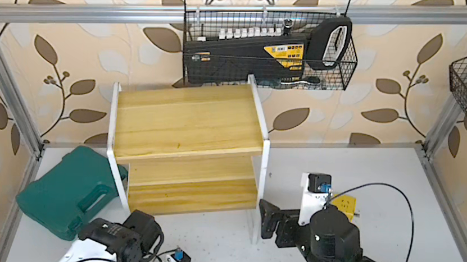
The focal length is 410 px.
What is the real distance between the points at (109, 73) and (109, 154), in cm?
42.3
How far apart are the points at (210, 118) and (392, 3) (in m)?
0.51
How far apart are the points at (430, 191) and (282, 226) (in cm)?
63.9
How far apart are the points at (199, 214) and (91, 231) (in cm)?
34.4
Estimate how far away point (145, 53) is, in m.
1.03
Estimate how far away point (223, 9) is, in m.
0.92
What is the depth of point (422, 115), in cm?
118.1
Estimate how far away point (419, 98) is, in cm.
113.4
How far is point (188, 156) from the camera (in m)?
0.76
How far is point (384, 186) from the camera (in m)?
0.67
